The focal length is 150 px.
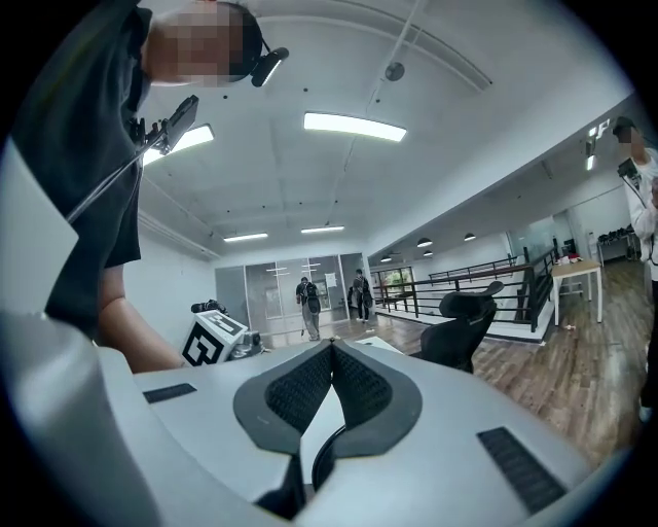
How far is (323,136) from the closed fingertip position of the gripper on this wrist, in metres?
3.094

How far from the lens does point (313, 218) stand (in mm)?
5076

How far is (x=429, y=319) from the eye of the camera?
10.134 feet

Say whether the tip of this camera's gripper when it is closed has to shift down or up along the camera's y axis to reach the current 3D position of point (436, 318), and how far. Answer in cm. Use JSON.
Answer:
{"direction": "down", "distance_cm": 121.7}

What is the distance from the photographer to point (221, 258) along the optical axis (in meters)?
4.530

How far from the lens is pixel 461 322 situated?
0.559 metres

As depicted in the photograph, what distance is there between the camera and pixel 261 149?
7.413 ft

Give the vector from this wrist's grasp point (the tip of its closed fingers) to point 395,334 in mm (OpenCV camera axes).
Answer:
(1274, 1446, 2832)

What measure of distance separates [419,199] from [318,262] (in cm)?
359.8

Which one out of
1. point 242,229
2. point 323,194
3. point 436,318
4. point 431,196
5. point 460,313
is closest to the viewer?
point 460,313

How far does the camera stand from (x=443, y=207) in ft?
7.821

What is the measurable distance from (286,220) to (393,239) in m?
3.357

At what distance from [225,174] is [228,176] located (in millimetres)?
86

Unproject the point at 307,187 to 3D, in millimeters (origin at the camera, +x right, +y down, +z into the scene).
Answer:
(-666, -1864, 3636)

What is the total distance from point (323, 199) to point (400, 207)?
6.968 ft

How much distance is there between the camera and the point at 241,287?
4542 millimetres

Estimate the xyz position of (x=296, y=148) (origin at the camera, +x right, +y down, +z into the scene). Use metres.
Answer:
(-0.692, -2.072, 2.419)

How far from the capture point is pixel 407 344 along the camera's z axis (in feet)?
7.519

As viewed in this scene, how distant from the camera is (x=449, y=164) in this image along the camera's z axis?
2.042 metres

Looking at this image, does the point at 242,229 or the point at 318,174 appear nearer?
the point at 318,174

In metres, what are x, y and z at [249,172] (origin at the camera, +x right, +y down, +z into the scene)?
(-1.763, -1.859, 2.709)

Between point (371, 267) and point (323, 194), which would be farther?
point (371, 267)

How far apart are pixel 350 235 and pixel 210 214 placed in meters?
4.604

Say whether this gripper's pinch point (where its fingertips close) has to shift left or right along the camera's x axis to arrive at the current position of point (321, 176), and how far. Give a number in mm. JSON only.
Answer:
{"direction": "left", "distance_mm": 298}

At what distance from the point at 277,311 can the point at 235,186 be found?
3.716 meters

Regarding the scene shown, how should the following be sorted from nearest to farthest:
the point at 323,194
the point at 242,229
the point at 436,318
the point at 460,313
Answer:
1. the point at 460,313
2. the point at 436,318
3. the point at 323,194
4. the point at 242,229

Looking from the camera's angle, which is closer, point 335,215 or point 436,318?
point 436,318
